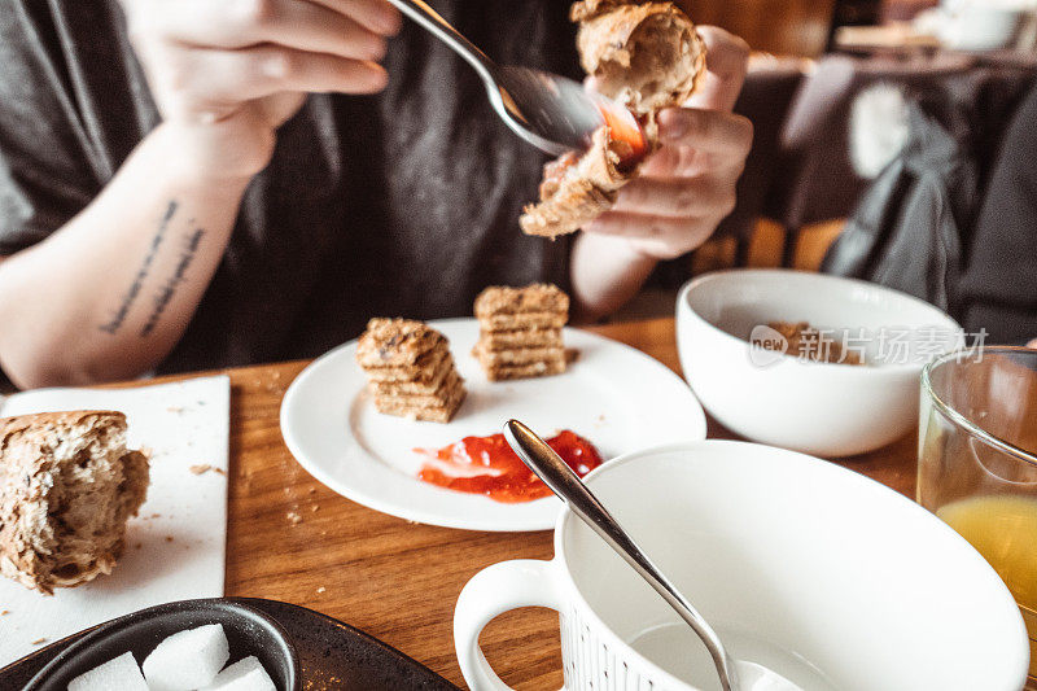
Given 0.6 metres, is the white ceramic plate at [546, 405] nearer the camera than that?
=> yep
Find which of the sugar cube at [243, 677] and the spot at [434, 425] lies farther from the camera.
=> the spot at [434, 425]
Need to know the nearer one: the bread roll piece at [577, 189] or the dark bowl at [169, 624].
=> the dark bowl
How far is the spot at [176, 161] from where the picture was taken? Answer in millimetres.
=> 483 millimetres
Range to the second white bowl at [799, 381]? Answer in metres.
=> 0.347 metres
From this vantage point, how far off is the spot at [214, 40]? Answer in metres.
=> 0.405 metres
